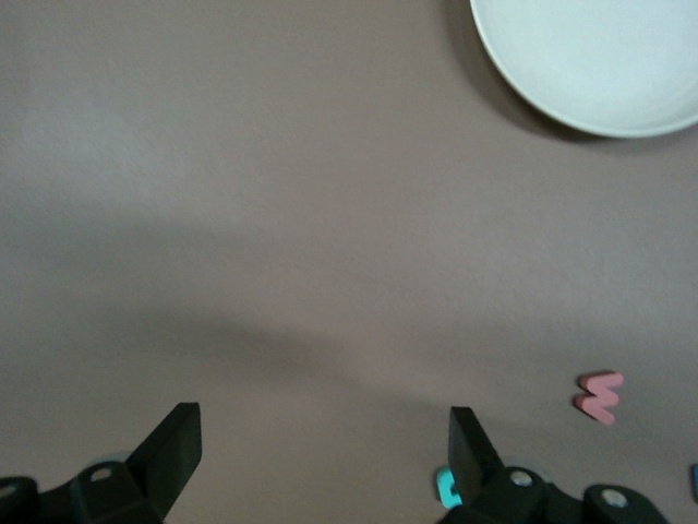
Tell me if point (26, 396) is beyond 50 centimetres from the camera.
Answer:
no
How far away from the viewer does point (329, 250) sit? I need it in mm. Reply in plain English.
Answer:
Point (329, 250) lies at roughly 282 millimetres from the camera.
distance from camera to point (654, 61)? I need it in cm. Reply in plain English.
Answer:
Seen from the camera, point (654, 61) lies at a depth of 27.4 centimetres.
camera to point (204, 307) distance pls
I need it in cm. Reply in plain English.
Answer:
In this image, the depth of point (204, 307) is roughly 28.2 centimetres.
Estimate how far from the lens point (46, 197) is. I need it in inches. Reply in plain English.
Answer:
The camera sees point (46, 197) at a depth of 10.9 inches.
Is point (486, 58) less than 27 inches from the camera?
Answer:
yes
